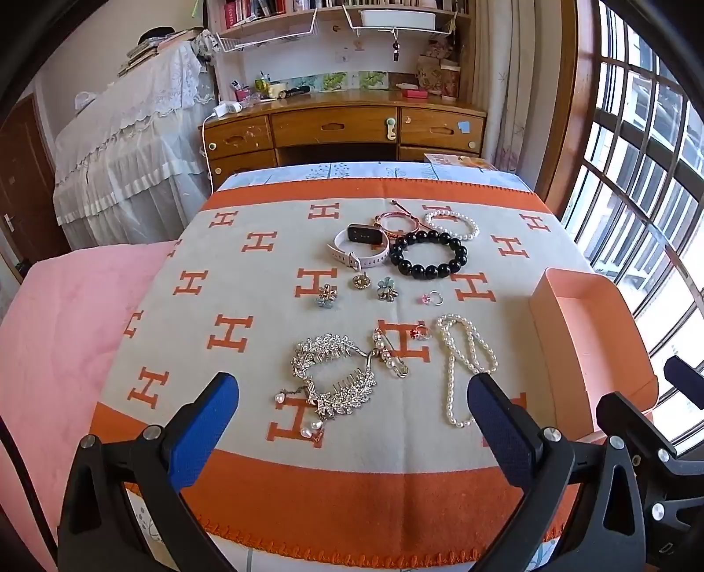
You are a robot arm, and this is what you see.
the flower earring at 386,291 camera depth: 27 centimetres
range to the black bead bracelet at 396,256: 30 centimetres
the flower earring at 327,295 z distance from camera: 27 centimetres
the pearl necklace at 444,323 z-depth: 25 centimetres
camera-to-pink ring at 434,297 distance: 27 centimetres
